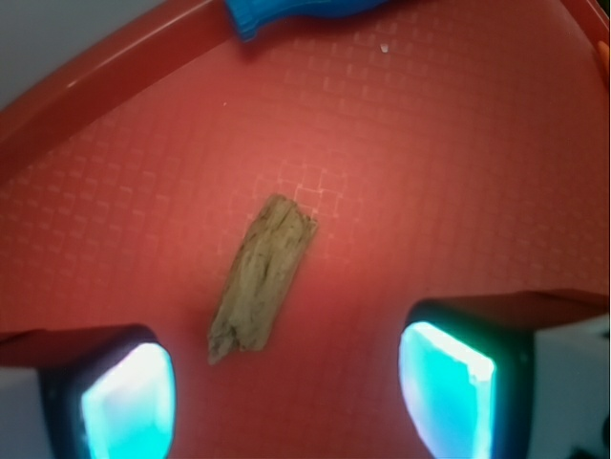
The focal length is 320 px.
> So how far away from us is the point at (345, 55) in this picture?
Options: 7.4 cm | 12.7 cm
12.7 cm
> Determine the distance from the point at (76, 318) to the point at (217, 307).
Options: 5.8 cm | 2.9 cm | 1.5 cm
5.8 cm
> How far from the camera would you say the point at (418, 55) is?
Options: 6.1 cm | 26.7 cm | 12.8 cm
12.8 cm
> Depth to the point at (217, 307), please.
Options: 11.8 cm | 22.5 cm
11.8 cm
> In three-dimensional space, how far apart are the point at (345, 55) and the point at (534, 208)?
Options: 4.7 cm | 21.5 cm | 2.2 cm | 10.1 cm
10.1 cm
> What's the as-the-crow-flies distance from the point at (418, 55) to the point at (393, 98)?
2.3 cm
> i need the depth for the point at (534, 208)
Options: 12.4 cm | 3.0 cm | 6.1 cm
12.4 cm
